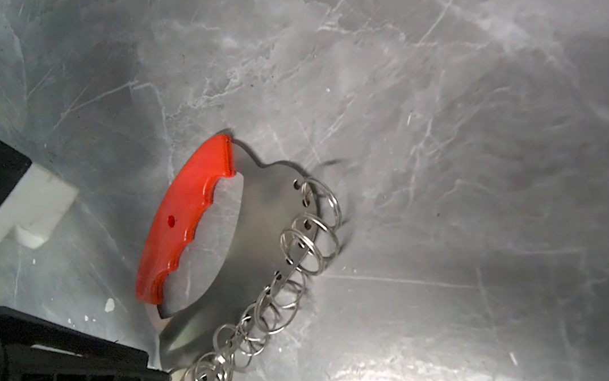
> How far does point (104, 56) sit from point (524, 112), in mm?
~258 mm
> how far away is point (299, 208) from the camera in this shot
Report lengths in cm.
The camera is 17.2 cm from point (299, 208).
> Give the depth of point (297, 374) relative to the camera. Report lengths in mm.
It's roughly 173 mm from the lens.
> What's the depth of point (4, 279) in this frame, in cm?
It's 38.7 cm away.
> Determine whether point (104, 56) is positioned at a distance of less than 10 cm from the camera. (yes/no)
no
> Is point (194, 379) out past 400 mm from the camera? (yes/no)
no
